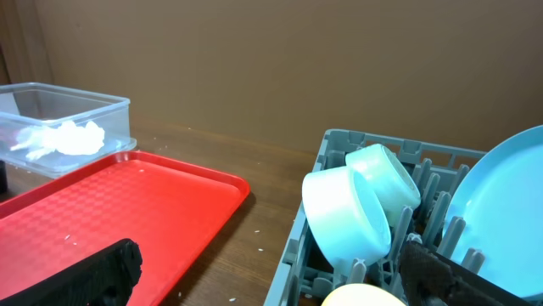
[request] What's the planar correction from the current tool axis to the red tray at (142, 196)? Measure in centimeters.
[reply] Left: 20.6 cm; down: 17.7 cm.
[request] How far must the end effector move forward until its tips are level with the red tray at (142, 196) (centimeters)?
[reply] 29.9 cm.
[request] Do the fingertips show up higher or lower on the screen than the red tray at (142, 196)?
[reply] Lower.
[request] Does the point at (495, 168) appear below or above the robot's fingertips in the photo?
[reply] Above.
